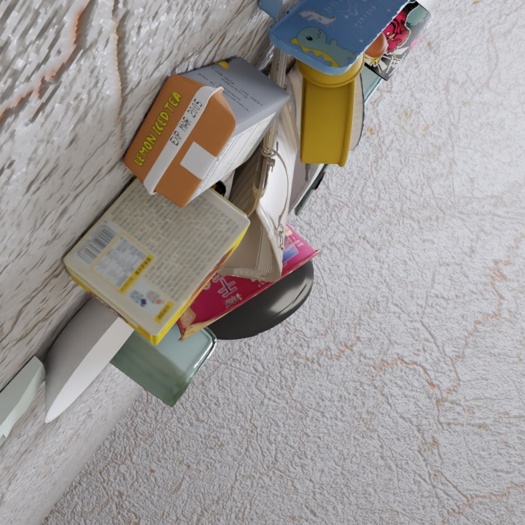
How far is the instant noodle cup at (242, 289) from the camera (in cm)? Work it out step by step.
Opposite edges: (177, 325), (303, 238)
Real span ≈ 16.3 cm
Apparent span = sqrt((303 - 177)^2 + (325 - 238)^2) = 153 px
Focal length ≈ 670 px
Distance = focal length * real span / apparent span = 670 * 16.3 / 153 = 71.4 cm
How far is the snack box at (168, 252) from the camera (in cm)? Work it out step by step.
Opposite edges: (210, 187), (111, 309)
Real span ≈ 11.2 cm
Apparent span = sqrt((210 - 111)^2 + (309 - 187)^2) = 157 px
Distance = focal length * real span / apparent span = 670 * 11.2 / 157 = 47.8 cm
